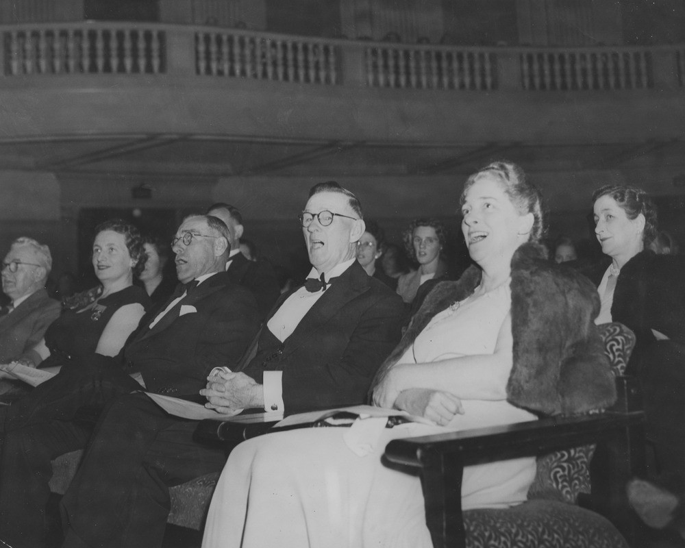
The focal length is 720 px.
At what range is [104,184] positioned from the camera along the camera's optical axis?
8.27 m

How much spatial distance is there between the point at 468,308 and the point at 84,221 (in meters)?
7.27

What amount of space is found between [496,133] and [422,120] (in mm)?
878

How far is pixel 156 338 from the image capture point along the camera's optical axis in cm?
274

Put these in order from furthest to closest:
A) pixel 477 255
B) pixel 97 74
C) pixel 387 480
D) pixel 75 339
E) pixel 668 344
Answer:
pixel 97 74
pixel 75 339
pixel 668 344
pixel 477 255
pixel 387 480

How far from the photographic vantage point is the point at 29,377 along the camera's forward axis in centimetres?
272

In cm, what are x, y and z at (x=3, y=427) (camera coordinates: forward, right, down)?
(267, -126, 57)

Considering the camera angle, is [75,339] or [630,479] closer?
[630,479]

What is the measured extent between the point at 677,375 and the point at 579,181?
6773mm

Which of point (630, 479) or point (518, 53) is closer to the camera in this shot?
point (630, 479)

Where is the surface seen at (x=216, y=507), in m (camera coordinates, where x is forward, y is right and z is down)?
(1.77, -0.31, 0.58)

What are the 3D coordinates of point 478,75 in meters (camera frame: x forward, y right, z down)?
(8.65, 1.64, -2.39)

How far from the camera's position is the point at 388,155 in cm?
872

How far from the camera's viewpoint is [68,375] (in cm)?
247

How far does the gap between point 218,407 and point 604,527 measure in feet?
3.72

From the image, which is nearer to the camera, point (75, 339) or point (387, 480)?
point (387, 480)

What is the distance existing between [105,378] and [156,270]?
7.46ft

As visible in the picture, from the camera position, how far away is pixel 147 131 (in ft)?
24.6

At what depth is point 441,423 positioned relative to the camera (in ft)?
5.59

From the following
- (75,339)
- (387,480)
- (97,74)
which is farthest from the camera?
(97,74)

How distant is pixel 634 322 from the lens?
2.47 metres

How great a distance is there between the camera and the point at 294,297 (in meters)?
2.54

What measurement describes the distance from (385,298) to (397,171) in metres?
6.88
